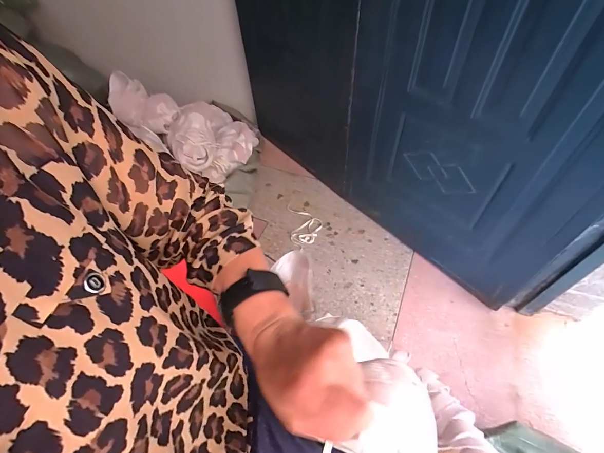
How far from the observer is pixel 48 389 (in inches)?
5.76

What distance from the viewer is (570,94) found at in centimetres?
51.6

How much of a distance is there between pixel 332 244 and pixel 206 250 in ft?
2.71

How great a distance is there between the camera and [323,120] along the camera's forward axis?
49.62 inches

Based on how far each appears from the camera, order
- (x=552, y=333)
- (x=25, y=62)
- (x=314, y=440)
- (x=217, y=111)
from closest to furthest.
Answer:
(x=25, y=62)
(x=314, y=440)
(x=552, y=333)
(x=217, y=111)

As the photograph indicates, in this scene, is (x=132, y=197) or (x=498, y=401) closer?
(x=132, y=197)

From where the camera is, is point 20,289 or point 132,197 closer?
point 20,289

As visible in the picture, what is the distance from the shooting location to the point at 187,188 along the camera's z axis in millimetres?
295

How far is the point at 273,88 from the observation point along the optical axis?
1285 mm

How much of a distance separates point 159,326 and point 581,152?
28.13 inches

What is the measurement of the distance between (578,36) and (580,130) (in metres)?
0.15

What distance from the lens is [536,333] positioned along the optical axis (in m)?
0.88

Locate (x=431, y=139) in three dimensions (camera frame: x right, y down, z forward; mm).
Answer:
(332, -224, 767)

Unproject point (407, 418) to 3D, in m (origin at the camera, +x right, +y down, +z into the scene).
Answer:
(0.081, 0.148, 0.230)

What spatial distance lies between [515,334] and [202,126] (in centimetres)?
127.1

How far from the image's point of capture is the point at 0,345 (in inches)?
5.28

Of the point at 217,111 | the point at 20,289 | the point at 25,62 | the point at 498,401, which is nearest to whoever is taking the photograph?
the point at 20,289

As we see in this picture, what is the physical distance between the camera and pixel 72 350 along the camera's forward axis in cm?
16.0

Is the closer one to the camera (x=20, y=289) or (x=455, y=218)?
(x=20, y=289)

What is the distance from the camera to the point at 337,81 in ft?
3.31

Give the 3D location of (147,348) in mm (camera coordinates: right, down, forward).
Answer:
(-104, 82, 202)

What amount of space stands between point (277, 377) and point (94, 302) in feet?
0.42

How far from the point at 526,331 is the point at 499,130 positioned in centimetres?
62.8
